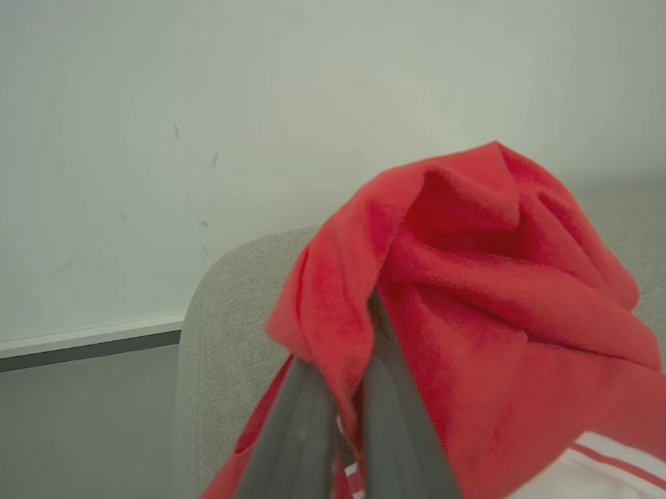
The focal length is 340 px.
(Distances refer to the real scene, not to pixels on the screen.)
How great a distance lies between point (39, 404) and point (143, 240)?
0.302m

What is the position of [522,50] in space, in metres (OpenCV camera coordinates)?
(0.202, -0.213, 0.356)

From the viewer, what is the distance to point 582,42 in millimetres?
354

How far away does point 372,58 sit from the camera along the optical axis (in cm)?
35.0

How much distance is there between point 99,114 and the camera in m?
0.354

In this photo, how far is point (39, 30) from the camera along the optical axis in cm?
30.4

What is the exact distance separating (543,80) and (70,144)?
517mm

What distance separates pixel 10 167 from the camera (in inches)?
14.80

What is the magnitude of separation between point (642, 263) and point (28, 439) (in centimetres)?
74.9

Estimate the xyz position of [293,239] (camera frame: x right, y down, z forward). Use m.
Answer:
(-0.032, -0.008, 0.285)

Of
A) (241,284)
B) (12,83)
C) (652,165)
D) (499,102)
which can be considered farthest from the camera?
(652,165)

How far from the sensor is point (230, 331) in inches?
9.39

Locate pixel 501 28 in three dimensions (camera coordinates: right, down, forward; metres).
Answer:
(0.171, -0.225, 0.341)

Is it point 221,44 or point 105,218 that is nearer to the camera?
point 221,44

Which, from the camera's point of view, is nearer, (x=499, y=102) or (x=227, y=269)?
(x=227, y=269)

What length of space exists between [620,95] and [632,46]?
0.057m

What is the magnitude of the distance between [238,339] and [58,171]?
12.36 inches

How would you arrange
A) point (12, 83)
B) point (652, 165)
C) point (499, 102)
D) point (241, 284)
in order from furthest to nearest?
point (652, 165) > point (499, 102) > point (12, 83) > point (241, 284)

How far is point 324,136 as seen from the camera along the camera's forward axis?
396 mm

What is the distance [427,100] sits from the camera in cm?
38.1

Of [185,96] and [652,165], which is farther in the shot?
[652,165]

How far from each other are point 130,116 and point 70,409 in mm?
426

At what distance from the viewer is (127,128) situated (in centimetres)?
36.6
